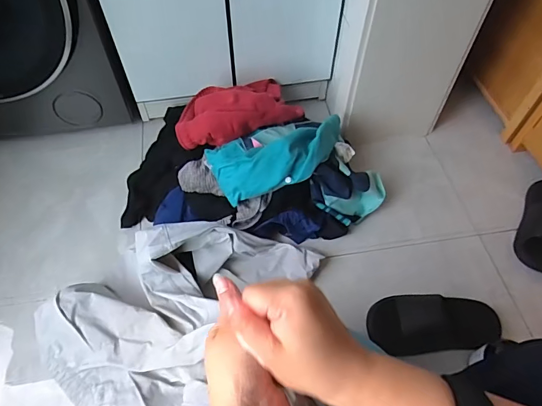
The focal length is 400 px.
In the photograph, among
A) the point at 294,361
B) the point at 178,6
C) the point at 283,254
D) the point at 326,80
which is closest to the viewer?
the point at 294,361

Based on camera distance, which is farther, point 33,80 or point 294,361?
point 33,80

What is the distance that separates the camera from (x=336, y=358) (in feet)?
0.937

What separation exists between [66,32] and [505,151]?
118.4cm

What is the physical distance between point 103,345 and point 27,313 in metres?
0.214

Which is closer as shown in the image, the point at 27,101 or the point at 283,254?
the point at 283,254

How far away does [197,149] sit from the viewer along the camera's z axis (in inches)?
36.87

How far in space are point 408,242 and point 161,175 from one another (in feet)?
2.063

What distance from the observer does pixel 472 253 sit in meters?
0.964

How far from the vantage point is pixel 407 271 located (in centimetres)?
93.2

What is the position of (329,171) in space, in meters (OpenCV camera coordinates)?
(0.129, -0.071, 0.886)

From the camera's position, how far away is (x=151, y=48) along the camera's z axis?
1098 millimetres

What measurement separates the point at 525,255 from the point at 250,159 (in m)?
0.674

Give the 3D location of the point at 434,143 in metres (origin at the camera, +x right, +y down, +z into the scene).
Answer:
(0.458, -0.168, 1.125)

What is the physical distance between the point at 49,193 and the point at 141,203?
0.864 feet

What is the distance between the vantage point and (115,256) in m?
0.936

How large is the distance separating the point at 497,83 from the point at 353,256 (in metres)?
0.669

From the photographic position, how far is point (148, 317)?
791 millimetres

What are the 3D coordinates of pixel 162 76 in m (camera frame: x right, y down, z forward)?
(-0.314, -0.366, 1.139)

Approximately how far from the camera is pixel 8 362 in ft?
2.620

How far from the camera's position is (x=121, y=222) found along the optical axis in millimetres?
981

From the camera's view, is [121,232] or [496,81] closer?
[121,232]

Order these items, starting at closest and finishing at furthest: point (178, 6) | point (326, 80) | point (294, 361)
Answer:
point (294, 361), point (178, 6), point (326, 80)
